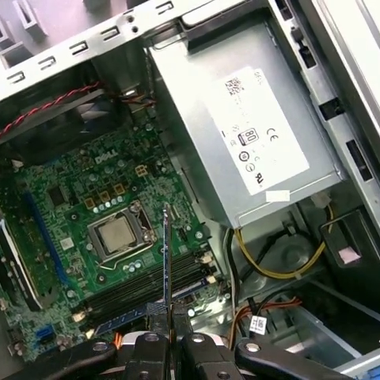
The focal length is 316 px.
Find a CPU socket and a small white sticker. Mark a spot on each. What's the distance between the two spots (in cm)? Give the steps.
CPU socket: at (120, 236), depth ≈ 34.3 cm
Small white sticker: at (277, 196), depth ≈ 20.2 cm
Gap in the image plane ≈ 12.3 cm
Depth gap = 34.3 − 20.2 = 14.1 cm
Distance = √(gap in the image plane² + depth gap²) = √(12.3² + 14.1²) = 18.7 cm
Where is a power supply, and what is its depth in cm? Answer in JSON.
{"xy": [198, 90], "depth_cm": 20.8}
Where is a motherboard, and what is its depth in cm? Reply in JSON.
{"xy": [64, 214], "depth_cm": 35.2}
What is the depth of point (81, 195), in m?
0.35
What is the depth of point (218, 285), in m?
0.34
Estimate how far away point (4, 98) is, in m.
0.20
